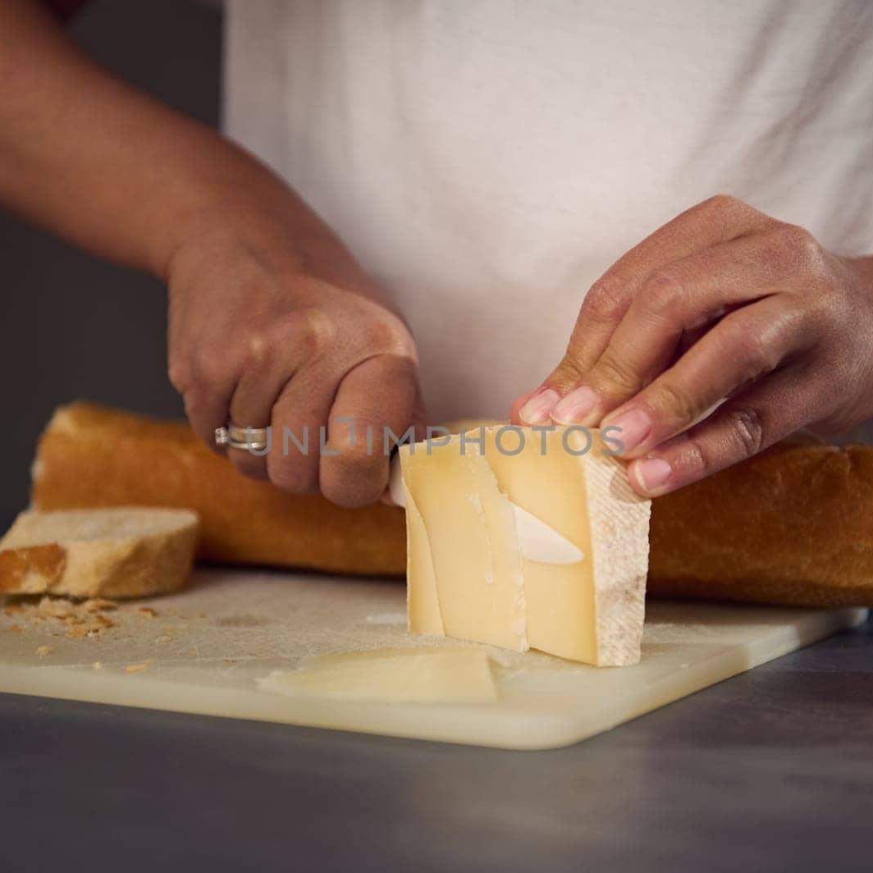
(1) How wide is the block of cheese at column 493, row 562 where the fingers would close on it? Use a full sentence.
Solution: Width-wise, the block of cheese at column 493, row 562 comes in at 3.8 in.
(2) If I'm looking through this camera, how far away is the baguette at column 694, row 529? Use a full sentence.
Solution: Along the camera's viewing axis, the baguette at column 694, row 529 is 30.3 in out.
